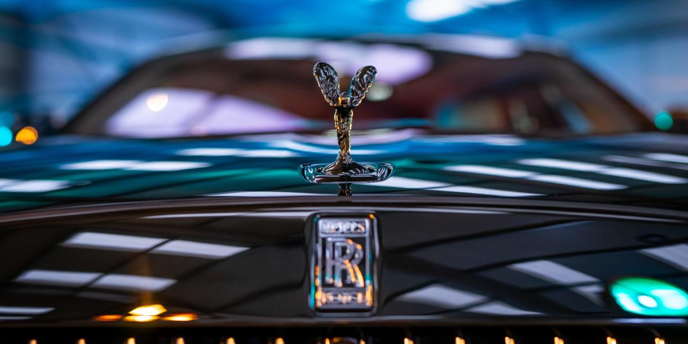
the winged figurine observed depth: 75.4cm
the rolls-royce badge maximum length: 6.3cm
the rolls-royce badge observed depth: 65.5cm
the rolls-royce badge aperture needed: 4.3cm
